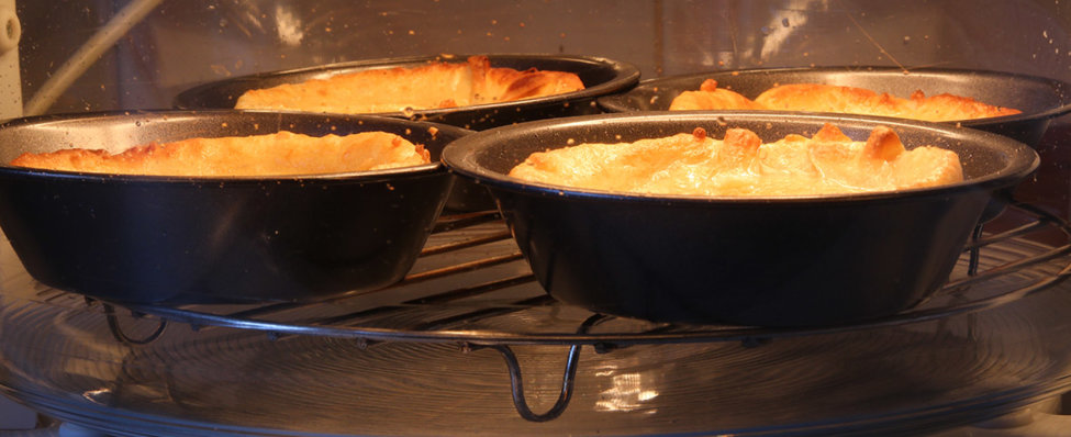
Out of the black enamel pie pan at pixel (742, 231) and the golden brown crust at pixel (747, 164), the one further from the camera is the golden brown crust.
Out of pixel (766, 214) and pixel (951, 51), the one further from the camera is pixel (951, 51).
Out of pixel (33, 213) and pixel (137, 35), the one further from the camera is pixel (137, 35).
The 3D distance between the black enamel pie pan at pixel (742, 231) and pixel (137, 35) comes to 8.7 in.
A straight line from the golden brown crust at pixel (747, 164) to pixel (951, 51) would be 3.4 in long.
